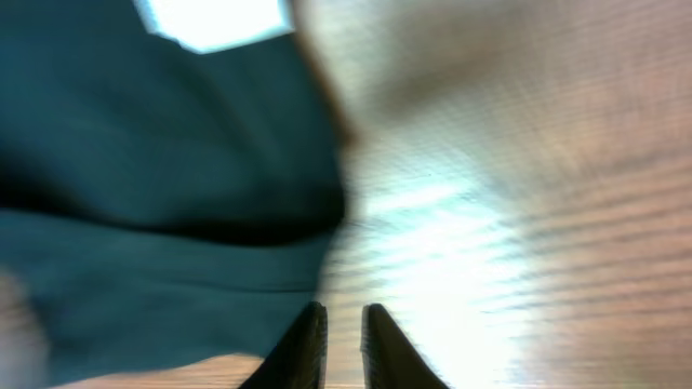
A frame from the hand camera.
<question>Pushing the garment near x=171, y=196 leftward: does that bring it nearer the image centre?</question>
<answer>no</answer>
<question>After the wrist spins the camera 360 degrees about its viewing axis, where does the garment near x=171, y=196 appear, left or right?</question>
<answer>left</answer>
